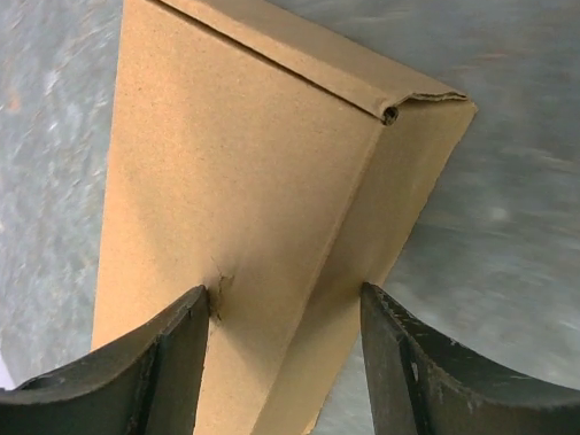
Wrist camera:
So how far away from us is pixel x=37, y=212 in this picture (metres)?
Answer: 0.33 metres
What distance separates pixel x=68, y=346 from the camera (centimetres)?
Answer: 35 centimetres
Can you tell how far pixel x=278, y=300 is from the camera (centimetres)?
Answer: 12 centimetres
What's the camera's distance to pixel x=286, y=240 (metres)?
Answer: 0.12 metres
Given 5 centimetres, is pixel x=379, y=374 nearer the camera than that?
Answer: no
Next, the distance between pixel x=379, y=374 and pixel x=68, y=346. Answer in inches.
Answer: 12 inches
